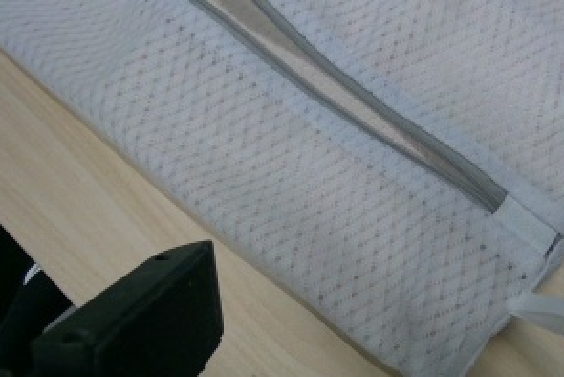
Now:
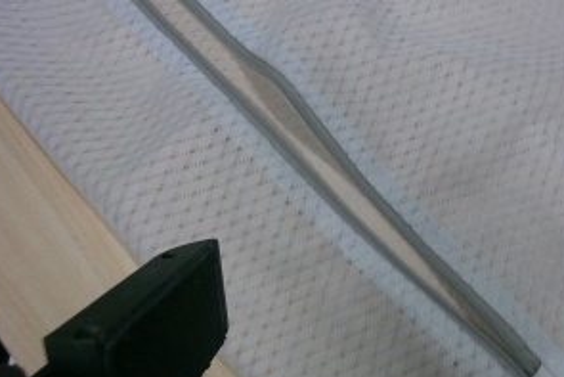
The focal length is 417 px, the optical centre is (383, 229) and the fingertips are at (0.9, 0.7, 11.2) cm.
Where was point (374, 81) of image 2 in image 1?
out of view
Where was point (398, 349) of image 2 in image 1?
[371, 199]
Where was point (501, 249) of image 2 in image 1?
[460, 101]
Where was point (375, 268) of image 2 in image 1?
[342, 133]
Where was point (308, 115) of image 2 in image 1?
[264, 5]
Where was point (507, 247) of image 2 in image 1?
[465, 98]
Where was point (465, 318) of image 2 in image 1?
[430, 163]
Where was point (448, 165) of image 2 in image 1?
[400, 32]
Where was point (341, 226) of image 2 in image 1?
[306, 101]
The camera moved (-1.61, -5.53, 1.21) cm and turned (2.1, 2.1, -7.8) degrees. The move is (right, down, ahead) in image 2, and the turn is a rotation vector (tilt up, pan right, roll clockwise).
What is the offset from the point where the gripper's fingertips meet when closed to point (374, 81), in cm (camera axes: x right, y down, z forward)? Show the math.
Same point in image 1: out of view, so can't triangulate
Depth by eye ≈ 19.4 cm
Right of the camera = (x − centre x) × depth ÷ focal length = (374 − 383) × 19.4 ÷ 417 = -0.4 cm
Down from the camera = (y − centre y) × depth ÷ focal length = (81 − 229) × 19.4 ÷ 417 = -6.9 cm
From the fingertips = (right, down, depth) − fingertips = (-0.4, -6.9, 19.4) − (0.9, 0.7, 11.2) = (-1.3, -7.6, 8.2) cm
Between the fingers? no
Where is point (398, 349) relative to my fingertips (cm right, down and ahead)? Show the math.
Same point in image 1: (371, 199)
Lens distortion: small
Corrected for the turn = (371, 199) rotated by (-2.1, -2.1, 7.8) degrees = (359, 212)
Shift in y = 212 − 349 = -137 px
Pixels from centre = 212 − 229 = -17 px
Depth = (focal length × move down − pixels from centre × move ahead) ÷ shift = (417 × (-5.53) − (-17) × 1.21) ÷ (-137) = (-2306.01 − (-20.57)) ÷ (-137) = -2285.44 ÷ (-137) = 16.7 cm
Right of the camera = (x − centre x) × depth ÷ focal length = (398 − 383) × 16.7 ÷ 417 = 0.6 cm
Down from the camera = (y − centre y) × depth ÷ focal length = (349 − 229) × 16.7 ÷ 417 = 4.8 cm
From the fingertips = (right, down, depth) − fingertips = (0.6, 4.8, 16.7) − (0.9, 0.7, 11.2) = (-0.3, 4.1, 5.5) cm
Between the fingers? no
